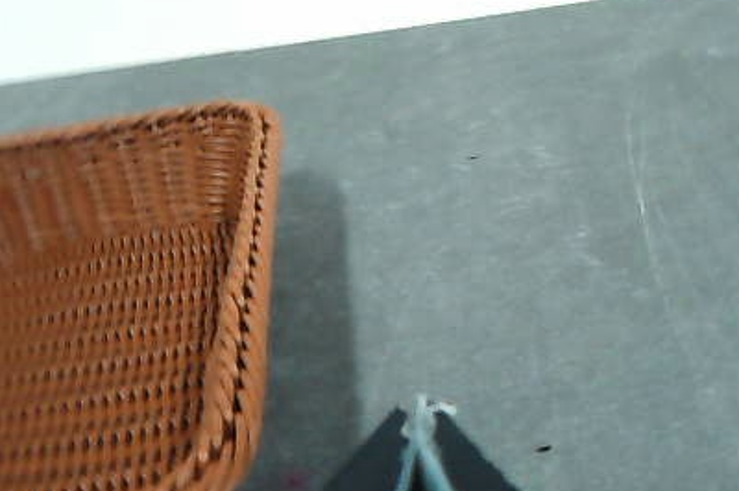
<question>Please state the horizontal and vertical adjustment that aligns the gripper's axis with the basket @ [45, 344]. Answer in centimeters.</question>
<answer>left by 16.6 centimeters, down by 9.3 centimeters</answer>
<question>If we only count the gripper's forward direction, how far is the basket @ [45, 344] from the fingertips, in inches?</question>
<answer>8.4 inches</answer>
